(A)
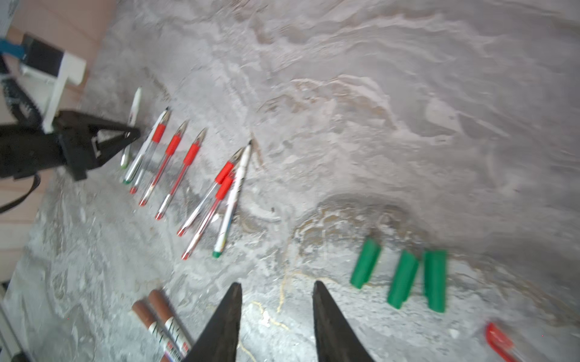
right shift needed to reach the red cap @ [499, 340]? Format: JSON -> {"estimate": true}
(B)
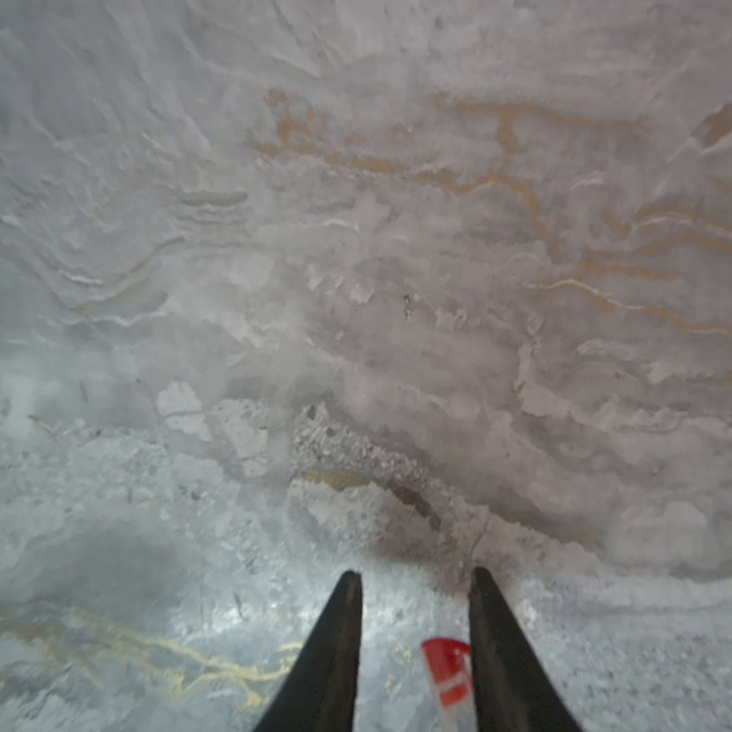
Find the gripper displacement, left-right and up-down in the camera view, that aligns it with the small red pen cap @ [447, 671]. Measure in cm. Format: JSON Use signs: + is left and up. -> {"left_cm": -0.7, "up_cm": -2.7}
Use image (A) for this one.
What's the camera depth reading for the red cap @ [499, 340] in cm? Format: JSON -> {"estimate_cm": 13.8}
